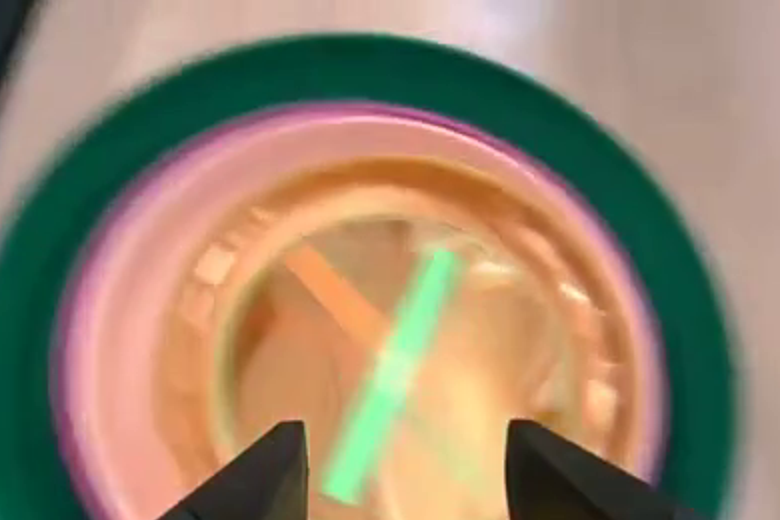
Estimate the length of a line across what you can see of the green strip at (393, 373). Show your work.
Actual size ≈ 9.3 cm
Endpoints: (336, 500), (449, 251)
Apparent size = sqrt((449 - 336)^2 + (500 - 251)^2) = 273 px
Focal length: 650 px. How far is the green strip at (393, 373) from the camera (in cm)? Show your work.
Distance = focal length * actual size / apparent size = 650 * 9.3 / 273 = 22.1 cm
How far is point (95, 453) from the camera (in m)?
0.183
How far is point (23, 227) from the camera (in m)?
0.208
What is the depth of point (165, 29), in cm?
29.3
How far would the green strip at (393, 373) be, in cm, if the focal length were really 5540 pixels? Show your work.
Distance = focal length * actual size / apparent size = 5540 * 9.3 / 273 = 188.7 cm
